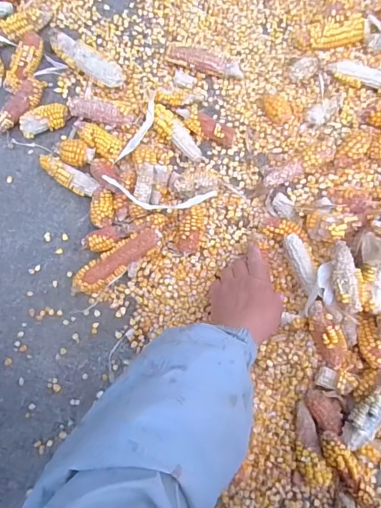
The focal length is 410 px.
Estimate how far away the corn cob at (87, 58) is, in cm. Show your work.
Opposite edges: (49, 38), (123, 83)
True size ≈ 13.5 cm
Apparent size = √((123 − 49)² + (83 − 38)²) = 87 px
Distance from the camera = focal length × true size ÷ apparent size = 410 × 13.5 ÷ 87 = 63.6 cm
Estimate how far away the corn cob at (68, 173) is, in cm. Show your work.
Opposite edges: (39, 158), (96, 190)
True size ≈ 9.7 cm
Apparent size = √((96 − 39)² + (190 − 158)²) = 65 px
Distance from the camera = focal length × true size ÷ apparent size = 410 × 9.7 ÷ 65 = 61.2 cm
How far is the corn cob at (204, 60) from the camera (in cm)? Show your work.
Opposite edges: (165, 51), (243, 74)
True size ≈ 12.5 cm
Apparent size = √((243 − 165)² + (74 − 51)²) = 81 px
Distance from the camera = focal length × true size ÷ apparent size = 410 × 12.5 ÷ 81 = 63.3 cm
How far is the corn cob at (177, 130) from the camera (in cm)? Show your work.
Opposite edges: (154, 114), (203, 158)
True size ≈ 9.9 cm
Apparent size = √((203 − 154)² + (158 − 114)²) = 66 px
Distance from the camera = focal length × true size ÷ apparent size = 410 × 9.9 ÷ 66 = 61.5 cm
